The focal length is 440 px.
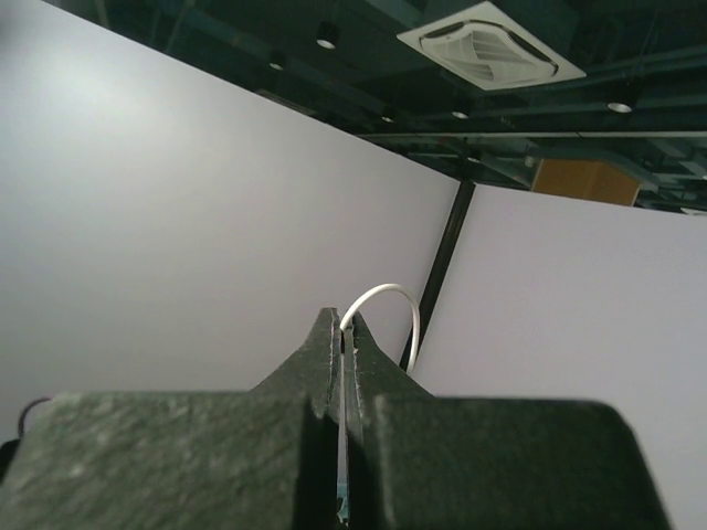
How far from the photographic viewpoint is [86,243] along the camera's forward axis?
2.625 ft

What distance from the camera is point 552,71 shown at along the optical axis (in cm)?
259.9

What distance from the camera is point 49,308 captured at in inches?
31.42

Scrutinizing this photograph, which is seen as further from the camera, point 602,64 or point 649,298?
point 602,64

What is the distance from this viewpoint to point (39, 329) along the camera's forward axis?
799 millimetres

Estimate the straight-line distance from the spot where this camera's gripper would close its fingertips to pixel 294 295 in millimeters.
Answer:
852

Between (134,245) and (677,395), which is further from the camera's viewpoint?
(134,245)

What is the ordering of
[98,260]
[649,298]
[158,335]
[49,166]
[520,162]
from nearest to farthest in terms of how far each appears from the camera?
1. [649,298]
2. [49,166]
3. [98,260]
4. [158,335]
5. [520,162]

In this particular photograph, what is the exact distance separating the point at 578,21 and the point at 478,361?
2.359m

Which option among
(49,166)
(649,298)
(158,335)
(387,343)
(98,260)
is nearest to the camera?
(649,298)

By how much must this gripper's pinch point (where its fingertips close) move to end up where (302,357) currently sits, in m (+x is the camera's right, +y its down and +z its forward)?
(-0.007, 0.002, -0.050)

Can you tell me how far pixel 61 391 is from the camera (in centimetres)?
83.5

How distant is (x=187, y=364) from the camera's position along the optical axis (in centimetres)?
92.3

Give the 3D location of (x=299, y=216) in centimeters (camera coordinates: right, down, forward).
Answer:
(-12.3, -11.2, 95.5)

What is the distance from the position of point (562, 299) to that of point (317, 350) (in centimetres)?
81.4

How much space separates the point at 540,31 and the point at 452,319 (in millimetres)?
2026

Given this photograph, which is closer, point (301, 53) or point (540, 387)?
point (540, 387)

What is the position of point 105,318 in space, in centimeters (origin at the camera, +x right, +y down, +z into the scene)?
(-48.9, 9.9, 84.0)

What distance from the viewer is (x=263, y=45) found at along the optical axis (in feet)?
13.299

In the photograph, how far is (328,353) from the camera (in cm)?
10.1

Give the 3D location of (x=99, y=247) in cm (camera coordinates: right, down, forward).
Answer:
(-48.2, -3.7, 81.1)

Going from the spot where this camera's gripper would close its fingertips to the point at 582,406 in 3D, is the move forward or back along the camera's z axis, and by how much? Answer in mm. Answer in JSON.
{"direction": "back", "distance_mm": 115}

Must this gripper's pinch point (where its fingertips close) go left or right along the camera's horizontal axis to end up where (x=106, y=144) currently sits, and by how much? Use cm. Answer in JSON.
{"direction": "left", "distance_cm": 44.7}

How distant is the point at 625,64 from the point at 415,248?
217.3 cm

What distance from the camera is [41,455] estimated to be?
0.101ft

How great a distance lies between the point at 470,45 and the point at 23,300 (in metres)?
2.689

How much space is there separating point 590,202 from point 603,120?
259.3 centimetres
